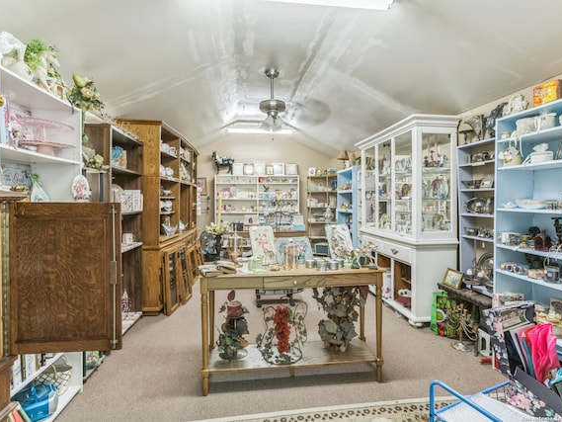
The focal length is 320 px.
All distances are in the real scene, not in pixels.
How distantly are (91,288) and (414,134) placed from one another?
10.4ft

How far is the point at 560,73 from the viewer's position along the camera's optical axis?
2296 millimetres

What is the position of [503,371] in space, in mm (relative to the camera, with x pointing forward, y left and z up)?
(1278, -920, -662)

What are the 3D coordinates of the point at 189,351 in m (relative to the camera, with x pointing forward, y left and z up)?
(2.88, 0.83, -1.27)

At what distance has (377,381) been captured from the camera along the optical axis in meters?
2.31

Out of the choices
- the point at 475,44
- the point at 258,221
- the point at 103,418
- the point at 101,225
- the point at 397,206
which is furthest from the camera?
the point at 258,221

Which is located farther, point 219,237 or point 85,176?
point 219,237

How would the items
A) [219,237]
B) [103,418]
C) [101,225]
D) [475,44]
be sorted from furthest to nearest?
[219,237] → [475,44] → [103,418] → [101,225]

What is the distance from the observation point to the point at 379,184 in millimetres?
4203

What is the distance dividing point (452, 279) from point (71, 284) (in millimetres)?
3167

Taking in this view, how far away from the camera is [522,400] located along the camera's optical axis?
1.19 m

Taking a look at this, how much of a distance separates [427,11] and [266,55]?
67.2 inches

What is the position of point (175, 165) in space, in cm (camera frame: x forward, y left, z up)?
(455, 150, 65)

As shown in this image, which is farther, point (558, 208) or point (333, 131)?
point (333, 131)

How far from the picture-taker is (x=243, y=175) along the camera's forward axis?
7.08 meters

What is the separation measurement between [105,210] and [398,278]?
3.35 meters

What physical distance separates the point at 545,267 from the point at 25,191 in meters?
3.51

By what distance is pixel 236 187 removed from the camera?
7191mm

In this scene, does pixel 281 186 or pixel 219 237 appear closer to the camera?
pixel 219 237

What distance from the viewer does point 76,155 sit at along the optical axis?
2.19m

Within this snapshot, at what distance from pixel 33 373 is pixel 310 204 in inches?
226

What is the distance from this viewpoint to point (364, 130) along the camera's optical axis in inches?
194

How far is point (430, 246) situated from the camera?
10.8 feet
